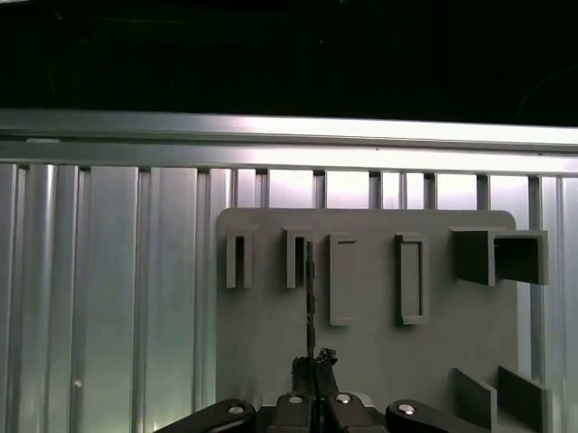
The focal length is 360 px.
Of the plate at column 389, row 352 and the spot at column 517, row 47, the more distant from the viewpoint is the spot at column 517, row 47.
Of the spot at column 52, row 60 and the spot at column 183, row 331, nearest the camera position is the spot at column 183, row 331.
The estimated depth of the spot at column 390, row 253 from the camera is 243 mm.
From the lens, the spot at column 170, row 242 is about 239 mm away.
